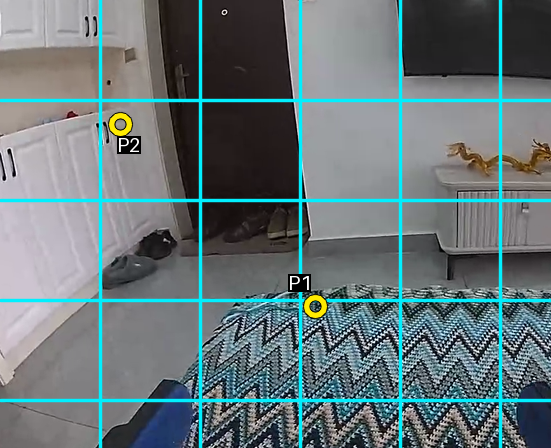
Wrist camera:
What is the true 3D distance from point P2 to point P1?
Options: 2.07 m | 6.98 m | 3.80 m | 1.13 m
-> 2.07 m
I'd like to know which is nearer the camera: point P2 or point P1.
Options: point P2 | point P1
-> point P1
